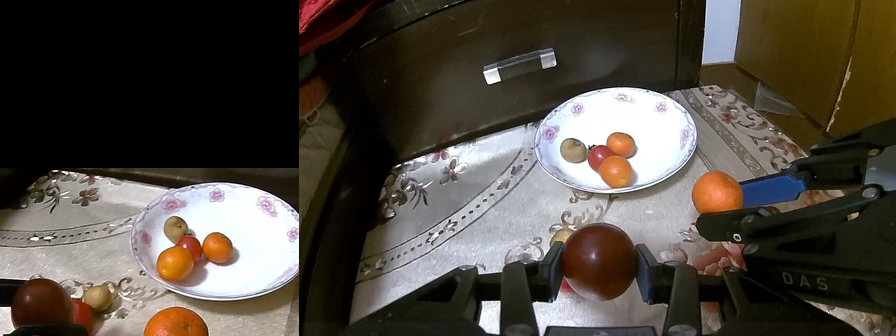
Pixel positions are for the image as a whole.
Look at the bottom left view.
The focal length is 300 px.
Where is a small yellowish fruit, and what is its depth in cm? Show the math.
Location: (99, 296)
Edges: (89, 287), (110, 306)
Size in pixels = sqrt((110 - 89)^2 + (306 - 287)^2) = 28 px
True size ≈ 2.6 cm
Depth = focal length * true size / size in pixels = 300 * 2.6 / 28 = 27.9 cm
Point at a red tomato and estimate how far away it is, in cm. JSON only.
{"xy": [83, 314], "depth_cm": 24.8}
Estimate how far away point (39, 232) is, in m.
0.358
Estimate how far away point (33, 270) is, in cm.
31.2
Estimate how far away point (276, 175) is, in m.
0.334
